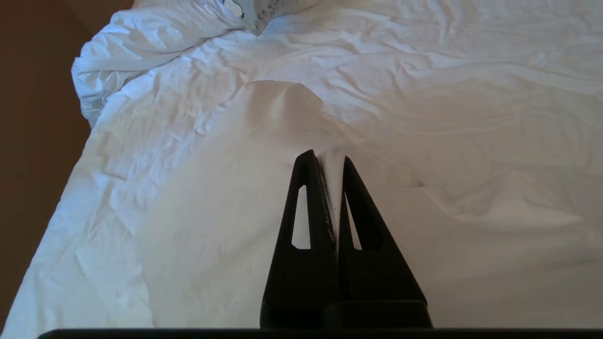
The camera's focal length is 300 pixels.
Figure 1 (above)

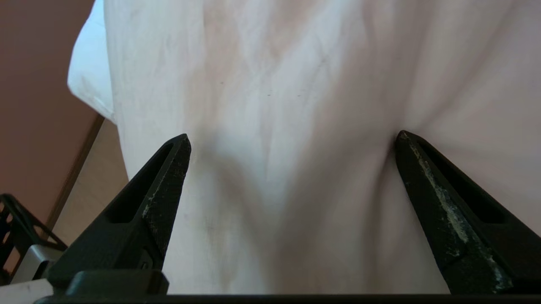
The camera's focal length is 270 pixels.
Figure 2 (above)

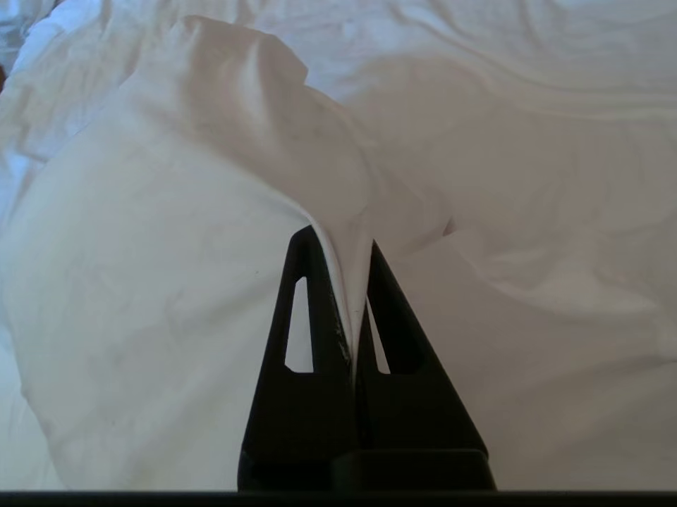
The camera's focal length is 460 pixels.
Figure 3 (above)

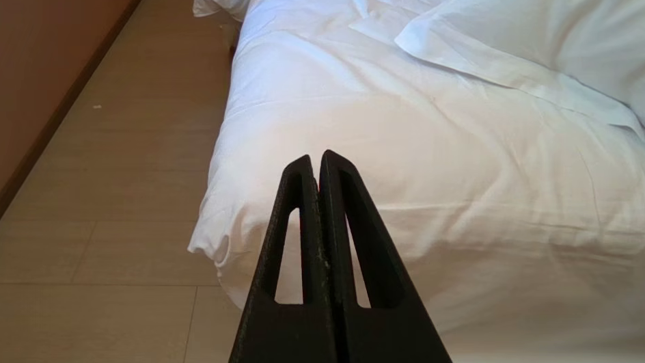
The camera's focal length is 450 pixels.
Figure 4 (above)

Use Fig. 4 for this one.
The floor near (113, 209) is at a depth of 115.3 cm.
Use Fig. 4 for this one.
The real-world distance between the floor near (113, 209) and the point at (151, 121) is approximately 40.9 cm.
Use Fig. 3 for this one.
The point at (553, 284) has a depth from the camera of 41.0 cm.
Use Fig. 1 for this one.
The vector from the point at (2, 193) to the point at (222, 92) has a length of 126.9 cm.
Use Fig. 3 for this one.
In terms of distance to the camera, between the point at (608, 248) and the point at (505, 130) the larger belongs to the point at (505, 130).
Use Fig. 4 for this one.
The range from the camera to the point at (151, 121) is 144.9 cm.
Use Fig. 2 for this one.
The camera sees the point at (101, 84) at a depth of 50.3 cm.
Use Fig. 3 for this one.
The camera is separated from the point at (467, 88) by 54.0 cm.
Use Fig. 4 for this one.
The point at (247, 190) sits 43.8 cm from the camera.
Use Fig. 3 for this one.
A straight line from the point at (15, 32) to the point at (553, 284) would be 110.0 cm long.
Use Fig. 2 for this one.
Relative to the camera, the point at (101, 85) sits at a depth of 50.3 cm.
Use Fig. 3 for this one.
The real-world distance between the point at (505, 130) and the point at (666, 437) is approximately 31.4 cm.
